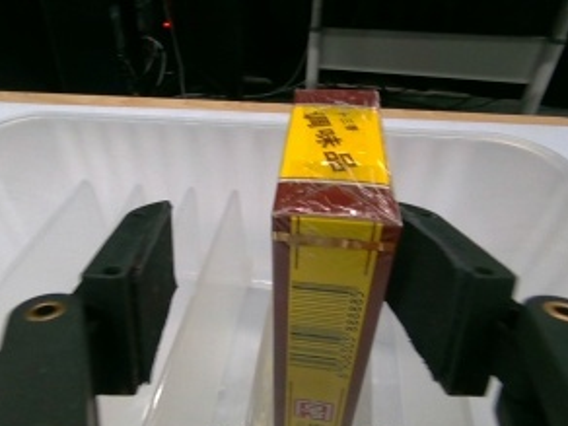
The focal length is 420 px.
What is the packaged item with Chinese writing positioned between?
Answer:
It is between the two black jaws of the gripper.
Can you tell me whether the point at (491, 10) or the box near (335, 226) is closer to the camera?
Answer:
The box near (335, 226)
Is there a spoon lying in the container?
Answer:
No, there is no spoon to be seen in the container.
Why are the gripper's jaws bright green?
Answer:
They aren't; they're black.
